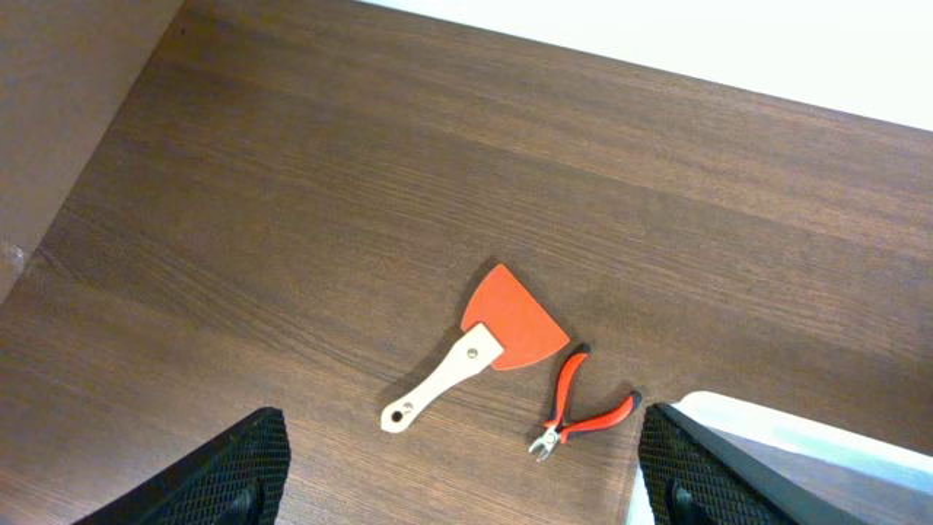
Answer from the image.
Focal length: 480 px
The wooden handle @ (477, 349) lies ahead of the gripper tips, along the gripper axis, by 29.1 cm.
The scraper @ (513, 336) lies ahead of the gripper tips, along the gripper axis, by 30.1 cm.
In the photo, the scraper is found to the right of the gripper.
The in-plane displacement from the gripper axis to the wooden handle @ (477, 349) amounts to 0.8 cm to the right and 19.3 cm down.
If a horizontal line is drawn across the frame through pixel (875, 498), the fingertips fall above it.
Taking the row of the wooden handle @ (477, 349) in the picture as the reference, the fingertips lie below it.
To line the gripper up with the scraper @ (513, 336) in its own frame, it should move 4.2 cm to the right and 18.5 cm down.
